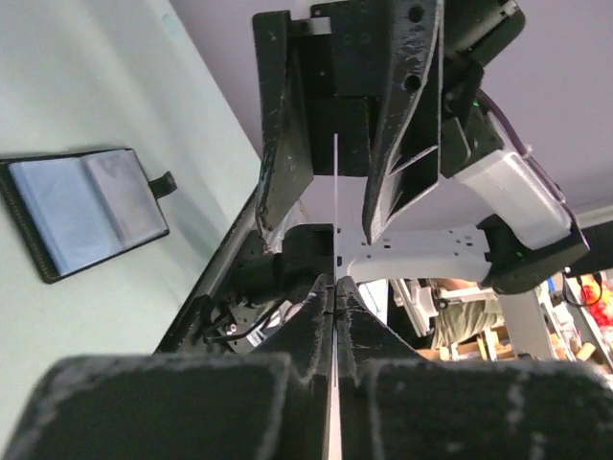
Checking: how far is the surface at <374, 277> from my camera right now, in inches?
20.1 in

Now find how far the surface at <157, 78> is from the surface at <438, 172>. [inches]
18.2 in

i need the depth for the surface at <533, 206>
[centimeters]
40.7 cm

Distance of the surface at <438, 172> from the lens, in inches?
9.0 in

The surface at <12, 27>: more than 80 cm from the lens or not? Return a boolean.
false

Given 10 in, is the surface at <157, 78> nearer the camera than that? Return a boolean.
false

